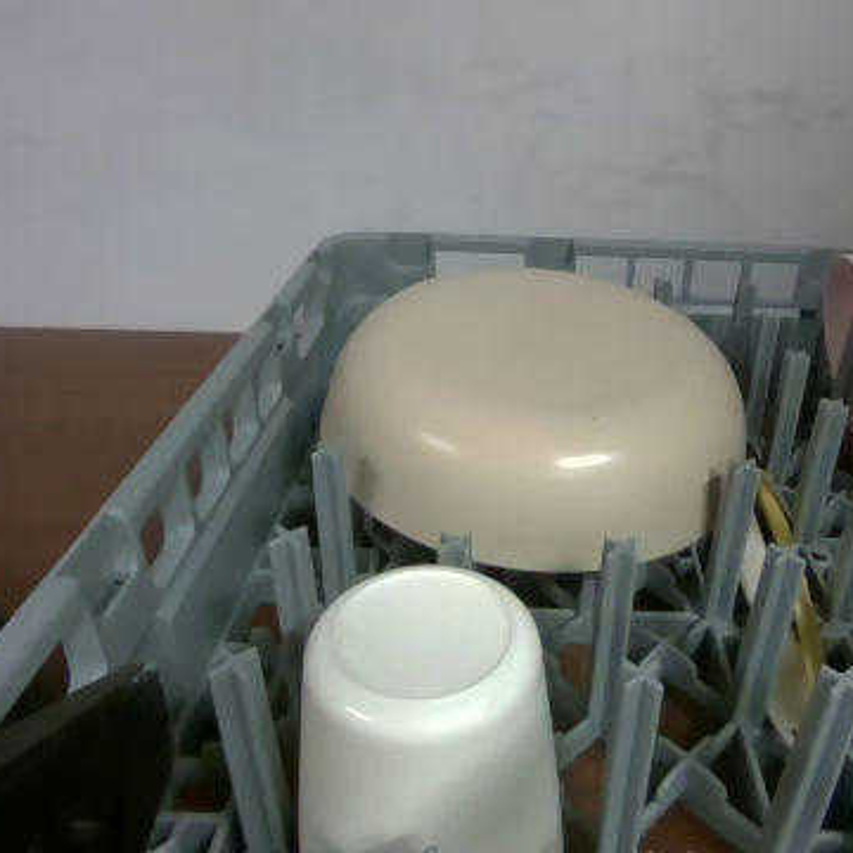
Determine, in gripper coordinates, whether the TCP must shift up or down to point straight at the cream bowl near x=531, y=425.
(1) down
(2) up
(1)
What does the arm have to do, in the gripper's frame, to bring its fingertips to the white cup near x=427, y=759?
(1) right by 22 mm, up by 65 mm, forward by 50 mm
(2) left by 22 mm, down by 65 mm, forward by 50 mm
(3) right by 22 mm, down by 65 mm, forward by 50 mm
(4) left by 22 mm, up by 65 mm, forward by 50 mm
(2)
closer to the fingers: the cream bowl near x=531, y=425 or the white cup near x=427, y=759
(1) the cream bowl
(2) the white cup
(2)
